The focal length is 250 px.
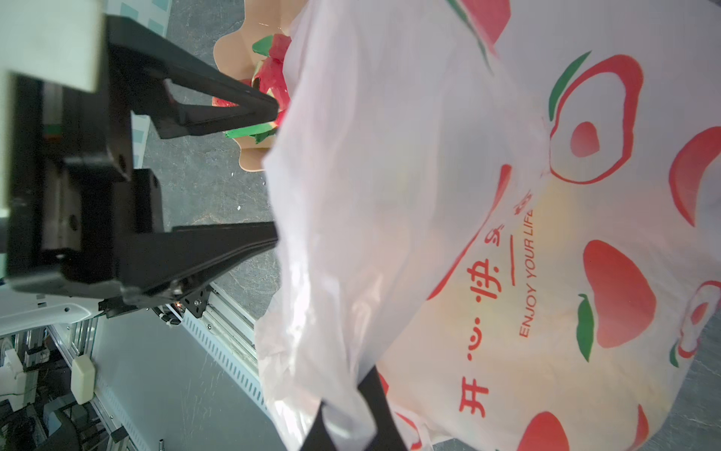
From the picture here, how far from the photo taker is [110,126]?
104mm

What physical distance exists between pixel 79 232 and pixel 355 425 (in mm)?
126

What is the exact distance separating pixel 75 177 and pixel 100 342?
918mm

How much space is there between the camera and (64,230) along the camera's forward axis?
0.313 ft

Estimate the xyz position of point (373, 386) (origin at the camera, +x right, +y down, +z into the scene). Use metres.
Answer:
(0.005, 0.043, 0.068)

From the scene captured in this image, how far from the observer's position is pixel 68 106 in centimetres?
9.8

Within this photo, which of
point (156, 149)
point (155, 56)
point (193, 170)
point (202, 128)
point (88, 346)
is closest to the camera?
point (155, 56)

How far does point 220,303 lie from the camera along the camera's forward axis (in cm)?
48.4

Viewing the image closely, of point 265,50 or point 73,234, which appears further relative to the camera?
point 265,50

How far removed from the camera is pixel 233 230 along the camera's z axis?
0.117 m

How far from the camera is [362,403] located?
0.208 feet

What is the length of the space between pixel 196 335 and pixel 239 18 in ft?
1.874

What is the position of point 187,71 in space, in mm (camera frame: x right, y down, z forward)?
(-85, -68, 127)

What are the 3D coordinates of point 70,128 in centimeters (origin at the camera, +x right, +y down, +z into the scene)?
(-11.0, -3.2, 9.7)

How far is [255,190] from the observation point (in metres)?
0.437

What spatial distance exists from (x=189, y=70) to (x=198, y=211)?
1.476ft

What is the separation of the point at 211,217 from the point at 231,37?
0.292 metres

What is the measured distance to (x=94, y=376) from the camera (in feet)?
2.358

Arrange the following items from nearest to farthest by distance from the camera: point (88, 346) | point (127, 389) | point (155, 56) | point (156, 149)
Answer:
point (155, 56) < point (156, 149) < point (127, 389) < point (88, 346)

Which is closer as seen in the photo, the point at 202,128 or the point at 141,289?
the point at 141,289

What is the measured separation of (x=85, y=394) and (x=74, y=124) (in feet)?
3.403

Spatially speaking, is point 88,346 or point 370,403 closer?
point 370,403

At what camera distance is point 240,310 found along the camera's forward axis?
46.1cm
